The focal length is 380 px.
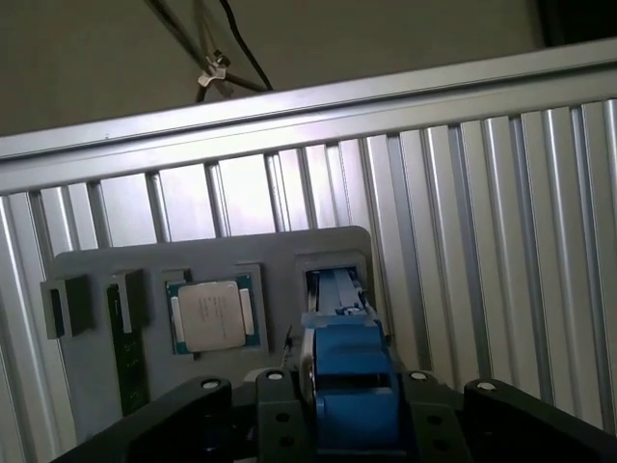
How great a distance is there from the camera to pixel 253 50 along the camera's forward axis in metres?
1.00

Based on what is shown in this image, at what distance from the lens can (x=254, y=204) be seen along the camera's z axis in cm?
24.7

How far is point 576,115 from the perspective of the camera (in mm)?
245

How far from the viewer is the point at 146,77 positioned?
1.01m

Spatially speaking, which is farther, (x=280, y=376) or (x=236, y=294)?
(x=236, y=294)

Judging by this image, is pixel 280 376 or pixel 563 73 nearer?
pixel 280 376

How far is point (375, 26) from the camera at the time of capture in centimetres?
99.4

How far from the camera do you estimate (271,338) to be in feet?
0.80

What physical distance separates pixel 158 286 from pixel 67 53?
3.555ft

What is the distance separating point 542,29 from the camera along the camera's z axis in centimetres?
99.6

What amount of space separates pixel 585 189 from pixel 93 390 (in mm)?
352

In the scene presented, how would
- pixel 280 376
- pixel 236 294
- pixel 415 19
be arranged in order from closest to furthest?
1. pixel 280 376
2. pixel 236 294
3. pixel 415 19

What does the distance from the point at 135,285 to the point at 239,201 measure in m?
0.08

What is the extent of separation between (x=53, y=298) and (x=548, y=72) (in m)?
0.34

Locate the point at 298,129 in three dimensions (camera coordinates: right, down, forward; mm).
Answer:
(-8, -67, 243)

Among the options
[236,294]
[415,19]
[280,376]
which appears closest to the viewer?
[280,376]

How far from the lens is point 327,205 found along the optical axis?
0.811ft

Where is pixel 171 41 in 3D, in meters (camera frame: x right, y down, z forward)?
(-0.373, -0.514, 1.003)

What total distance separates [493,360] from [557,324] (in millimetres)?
50

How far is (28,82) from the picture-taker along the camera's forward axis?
40.02 inches

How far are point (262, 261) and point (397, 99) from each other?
13.6 centimetres

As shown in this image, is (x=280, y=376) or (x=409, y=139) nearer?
(x=280, y=376)

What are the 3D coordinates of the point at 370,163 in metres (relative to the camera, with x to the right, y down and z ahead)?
(0.039, -0.046, 0.246)
